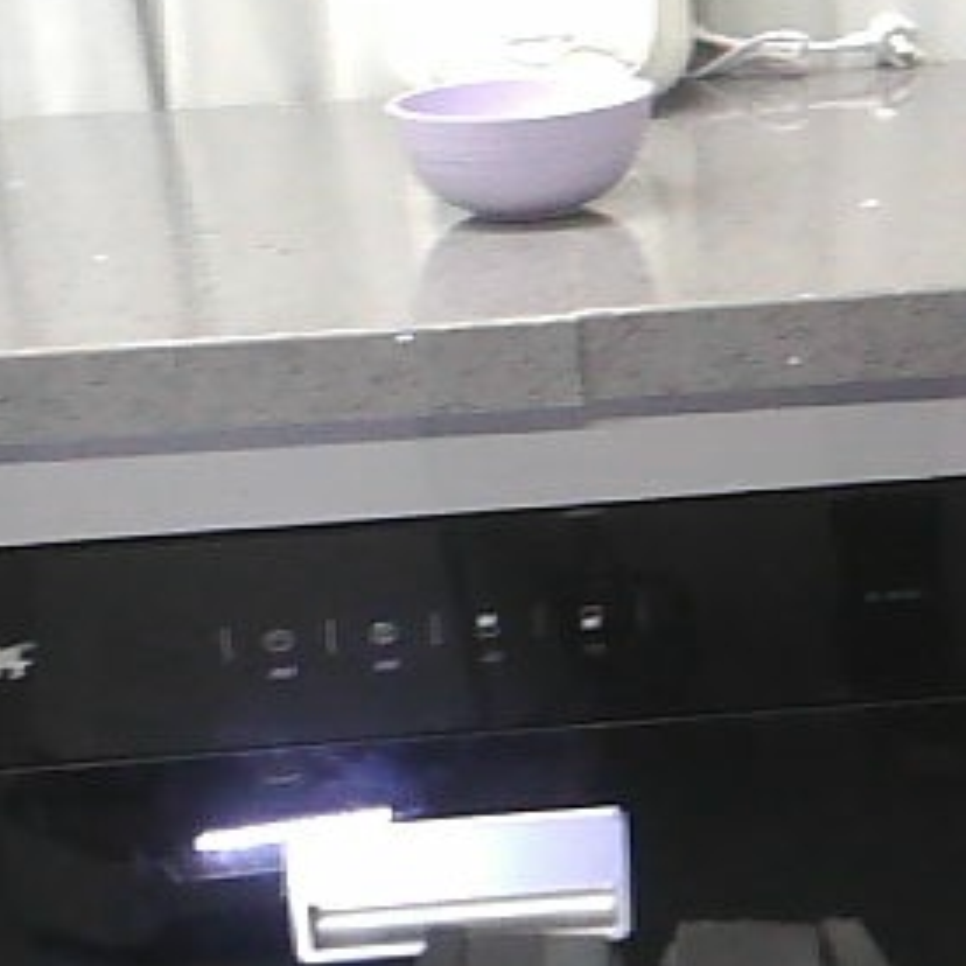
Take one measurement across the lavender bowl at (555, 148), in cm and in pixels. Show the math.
Physical size ≈ 11.5 cm
Edges: (407, 148), (638, 148)
Size in the image = 638 − 407 = 231 px
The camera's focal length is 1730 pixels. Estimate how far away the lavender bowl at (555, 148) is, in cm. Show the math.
Distance = focal length × physical size / size in the image = 1730 × 11.5 / 231 = 86.1 cm
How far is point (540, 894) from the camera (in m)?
0.855
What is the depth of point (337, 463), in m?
0.757
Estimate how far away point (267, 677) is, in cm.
80.0
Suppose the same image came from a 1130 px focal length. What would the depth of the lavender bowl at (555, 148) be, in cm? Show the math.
Distance = focal length × physical size / size in the image = 1130 × 11.5 / 231 = 56.3 cm
